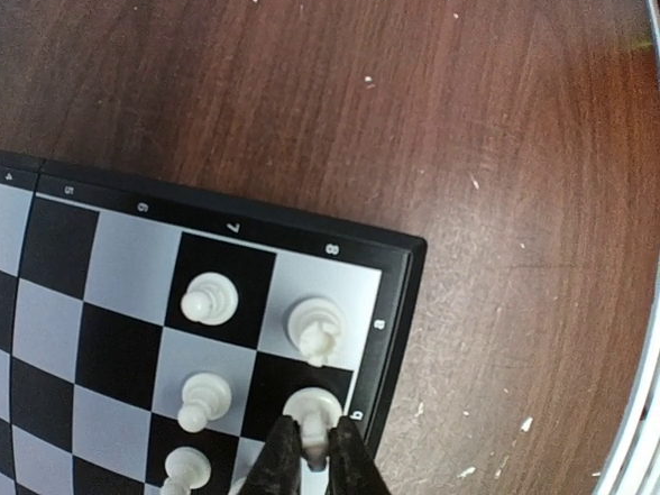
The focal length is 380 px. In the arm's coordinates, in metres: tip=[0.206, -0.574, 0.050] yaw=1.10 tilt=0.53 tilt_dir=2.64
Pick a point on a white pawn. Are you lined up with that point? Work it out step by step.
White pawn: at (207, 391)
Where the gripper would land: (315, 432)
Error right in the image ≈ -0.033 m
Error up in the image ≈ 0.006 m
Image right, in the arm's axes = (cos(yaw), sin(yaw)) = (cos(1.10), sin(1.10)) = (0.454, 0.891)
Image up, in the arm's axes = (-sin(yaw), cos(yaw)) = (-0.891, 0.454)
Move = error right · image right + error up · image up = -0.033 · (0.454, 0.891) + 0.006 · (-0.891, 0.454) = (-0.020, -0.027) m
Goal = tip + move = (0.206, -0.574) + (-0.020, -0.027) = (0.186, -0.601) m
Length of the move = √((-0.020)² + (-0.027)²) = 0.034 m
Lined up (within 0.02 m)? 0.034 ≥ 0.02, so no
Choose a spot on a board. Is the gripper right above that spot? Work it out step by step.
Board: at (72, 349)
Where the gripper would land: (315, 432)
Error right in the image ≈ -0.086 m
Error up in the image ≈ 0.014 m
Image right, in the arm's axes = (cos(yaw), sin(yaw)) = (cos(1.10), sin(1.10)) = (0.454, 0.891)
Image up, in the arm's axes = (-sin(yaw), cos(yaw)) = (-0.891, 0.454)
Move = error right · image right + error up · image up = -0.086 · (0.454, 0.891) + 0.014 · (-0.891, 0.454) = (-0.052, -0.070) m
Goal = tip + move = (0.206, -0.574) + (-0.052, -0.070) = (0.154, -0.644) m
Length of the move = √((-0.052)² + (-0.070)²) = 0.087 m
Lined up (within 0.02 m)? 0.087 ≥ 0.02, so no
